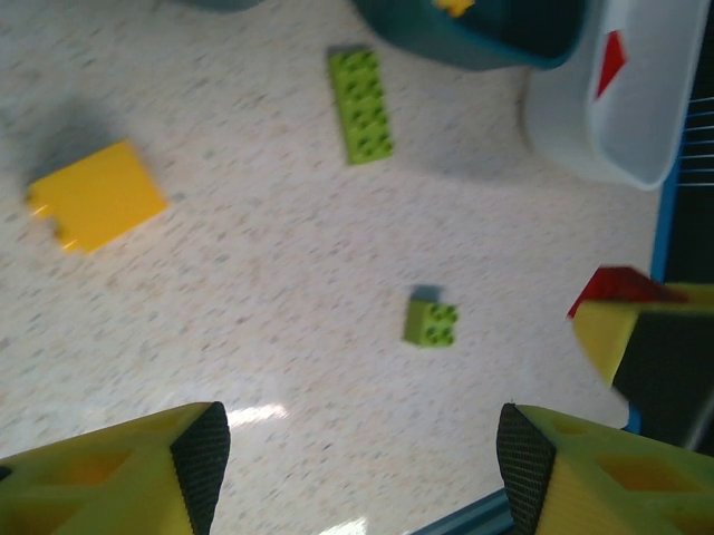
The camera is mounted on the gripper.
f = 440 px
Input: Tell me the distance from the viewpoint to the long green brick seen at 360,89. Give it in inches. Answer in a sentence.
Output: The camera sees the long green brick seen at 360,89 at a depth of 10.0 inches.
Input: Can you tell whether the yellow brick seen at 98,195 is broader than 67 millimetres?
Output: No.
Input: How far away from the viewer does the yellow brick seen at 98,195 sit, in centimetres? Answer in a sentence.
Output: In this image, the depth of the yellow brick seen at 98,195 is roughly 16.8 centimetres.
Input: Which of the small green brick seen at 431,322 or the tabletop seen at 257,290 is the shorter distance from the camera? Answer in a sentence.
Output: Looking at the small green brick seen at 431,322 and the tabletop seen at 257,290, the camera sits closer to the tabletop.
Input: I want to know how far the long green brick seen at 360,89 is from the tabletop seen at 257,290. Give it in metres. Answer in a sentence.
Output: The long green brick seen at 360,89 and the tabletop seen at 257,290 sit about 0.132 metres from each other.
